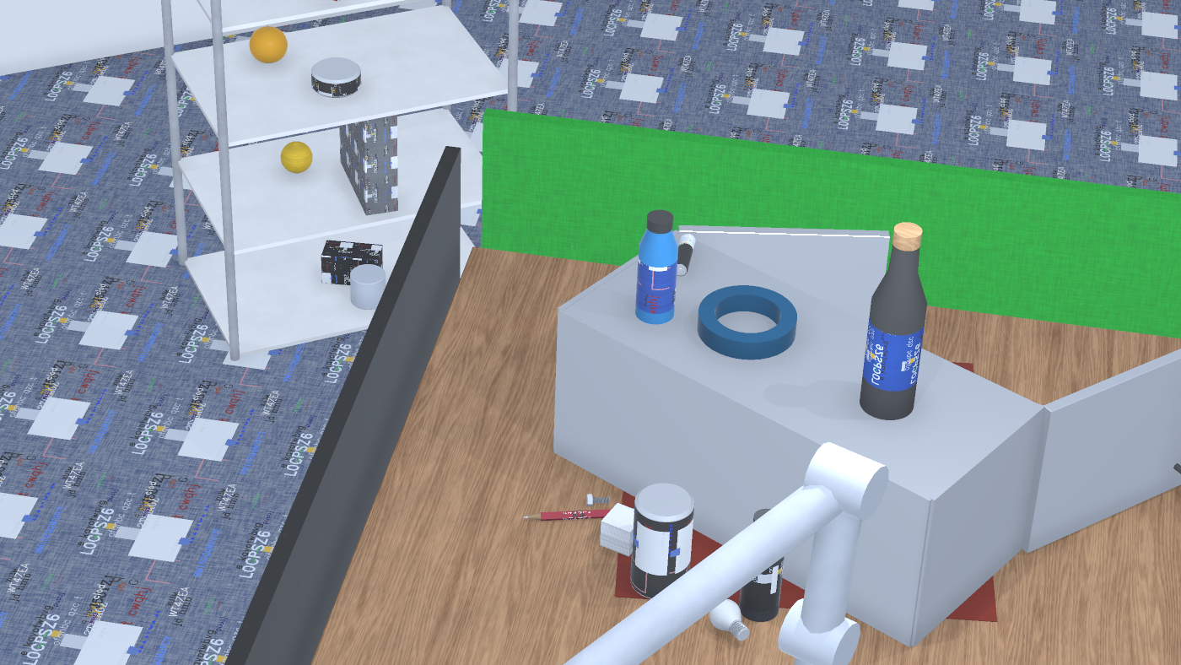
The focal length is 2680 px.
**Could you work out the distance between the cube near <617, 529> and the battery near <685, 253>? No need to be exact.**
Around 1 ft

**What's the length of the vector from the bottle near <895, 332> to the spot at pixel <1070, 487>? No need to be exact.**
Around 1 ft

**Distance of the bottle near <895, 332> from the lens? No need to be exact.**
Around 9 ft

**The spot at pixel <1070, 487> — depth? No need to be exact.**
Around 10 ft

**I need to know which of the battery near <685, 253> and the spot at pixel <222, 276> is farther from the camera.**
The spot at pixel <222, 276>

**depth of the spot at pixel <882, 552>
No need to be exact.**
Around 10 ft

